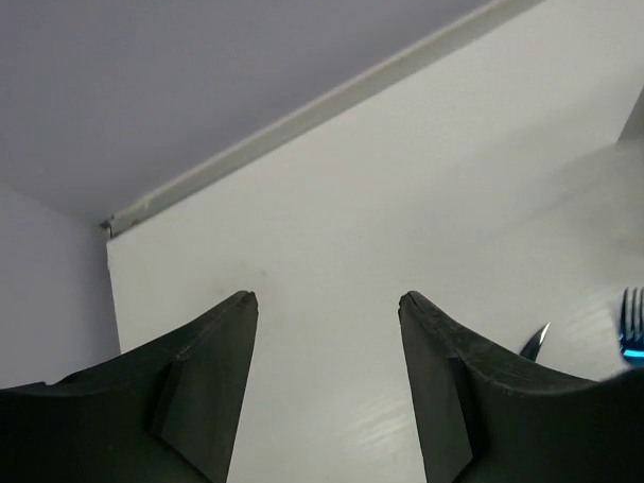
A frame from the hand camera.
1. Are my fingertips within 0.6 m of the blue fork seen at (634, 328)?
Yep
